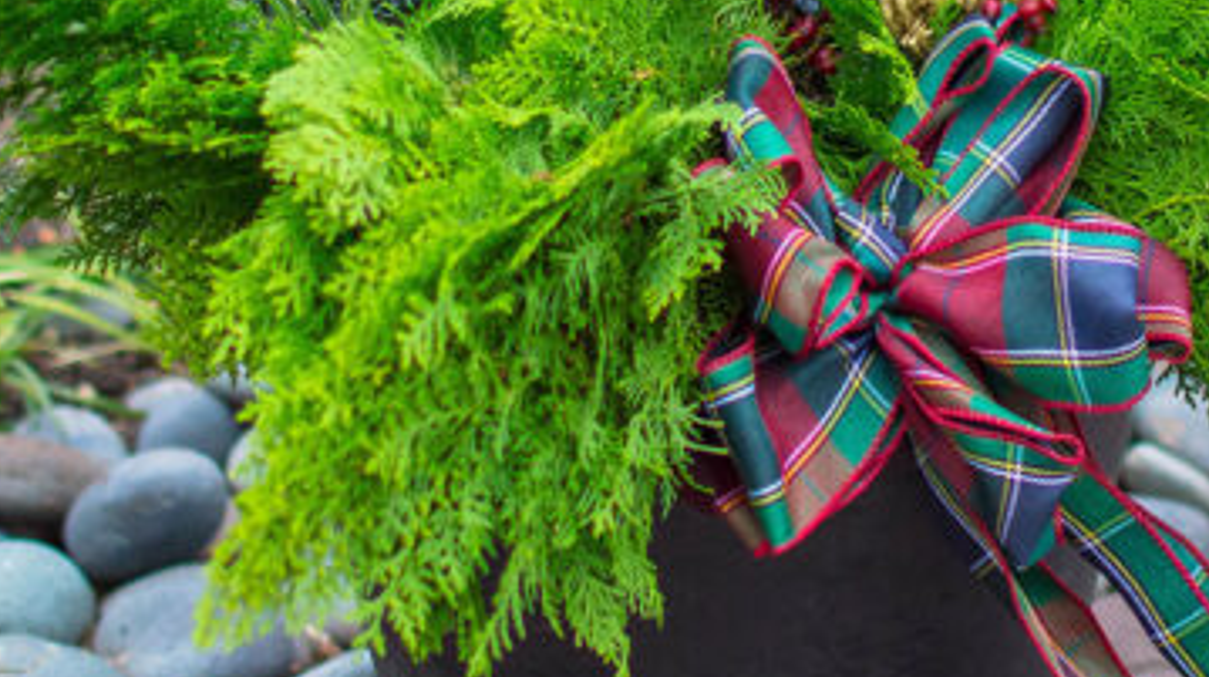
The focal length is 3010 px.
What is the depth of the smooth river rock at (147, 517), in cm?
257.6
